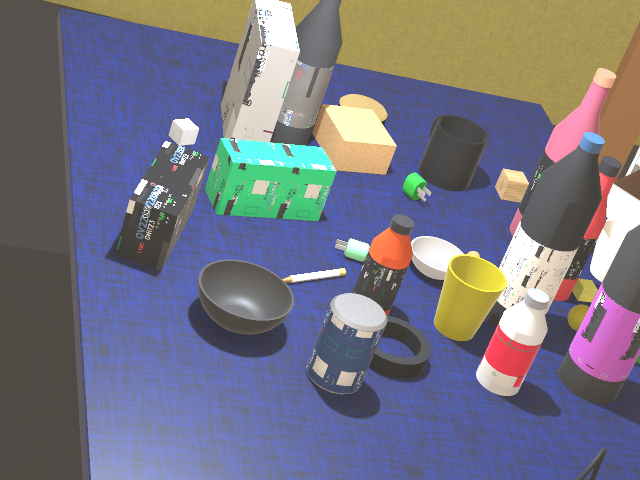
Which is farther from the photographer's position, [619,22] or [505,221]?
[619,22]

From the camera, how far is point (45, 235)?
343.8cm

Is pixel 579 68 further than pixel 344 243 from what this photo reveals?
Yes

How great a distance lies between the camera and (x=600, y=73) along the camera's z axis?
2169 mm

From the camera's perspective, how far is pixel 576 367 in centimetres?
198.5

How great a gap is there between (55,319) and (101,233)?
1265 millimetres

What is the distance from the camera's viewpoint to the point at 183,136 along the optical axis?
2218 mm

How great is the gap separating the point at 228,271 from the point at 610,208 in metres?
1.979

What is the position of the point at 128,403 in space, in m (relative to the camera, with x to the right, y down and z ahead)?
(-0.223, 0.190, 1.698)

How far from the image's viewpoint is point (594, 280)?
2275 mm

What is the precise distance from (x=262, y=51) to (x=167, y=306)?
1.521ft

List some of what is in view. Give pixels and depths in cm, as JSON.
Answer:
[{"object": "box", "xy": [354, 139], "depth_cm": 229.5}, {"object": "plug", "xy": [415, 187], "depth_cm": 229.0}]

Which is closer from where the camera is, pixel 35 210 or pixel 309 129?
pixel 309 129

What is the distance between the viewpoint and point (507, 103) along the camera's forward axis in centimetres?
273.0

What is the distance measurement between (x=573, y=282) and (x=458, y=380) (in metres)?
0.332

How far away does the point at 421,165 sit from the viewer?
2.390 meters

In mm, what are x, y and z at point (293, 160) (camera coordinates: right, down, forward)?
(-38, -115, 2107)

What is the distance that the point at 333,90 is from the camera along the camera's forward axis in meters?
2.550
